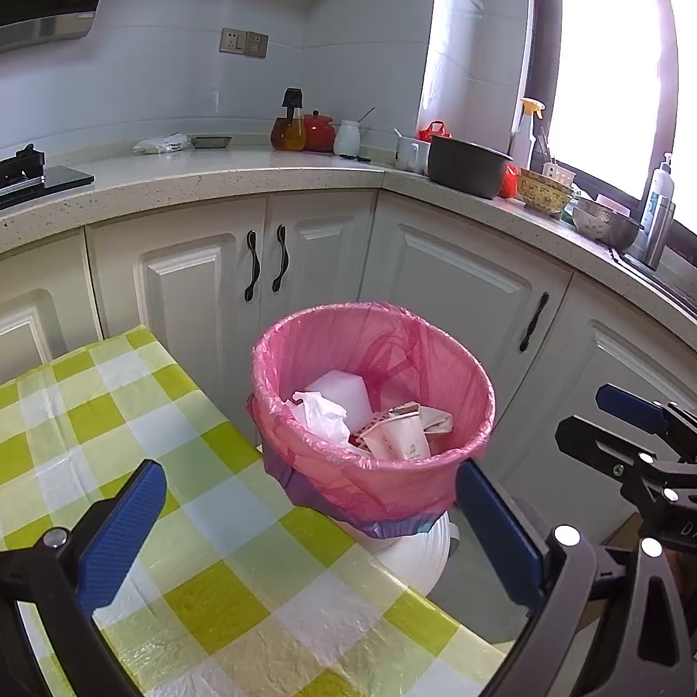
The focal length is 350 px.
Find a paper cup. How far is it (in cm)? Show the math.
Location: (399, 443)
Edge pixels: (368, 447), (423, 433)
Size in the image = sqrt((423 - 368)^2 + (447 - 433)^2) = 57 px
Physical size: about 5.8 cm
Distance = focal length * physical size / size in the image = 350 * 5.8 / 57 = 35.6 cm
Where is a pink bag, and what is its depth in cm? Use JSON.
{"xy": [370, 486], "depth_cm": 24.7}
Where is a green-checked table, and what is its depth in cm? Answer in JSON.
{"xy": [26, 446], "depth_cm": 26.9}
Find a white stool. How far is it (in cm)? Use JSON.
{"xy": [416, 560], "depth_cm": 38.1}
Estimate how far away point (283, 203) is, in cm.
55.6
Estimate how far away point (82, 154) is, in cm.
64.7
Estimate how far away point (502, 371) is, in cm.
66.2
